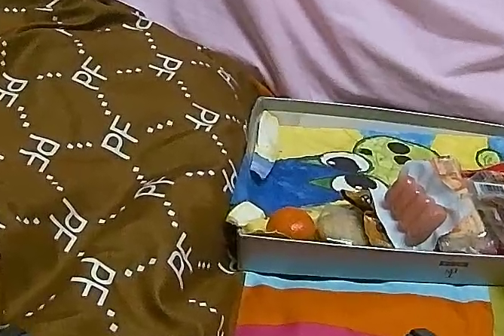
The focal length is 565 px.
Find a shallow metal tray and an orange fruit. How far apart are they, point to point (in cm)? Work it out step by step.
Shallow metal tray: pixel (363, 264), depth ≈ 41.5 cm
Orange fruit: pixel (291, 224), depth ≈ 43.1 cm
Gap in the image plane ≈ 6.1 cm
Depth gap = 43.1 - 41.5 = 1.6 cm
Straight-line distance = √(gap in the image plane² + depth gap²) = √(6.1² + 1.6²) = 6.3 cm
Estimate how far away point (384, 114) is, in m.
0.612
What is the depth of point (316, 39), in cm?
66.2
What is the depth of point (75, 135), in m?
0.442
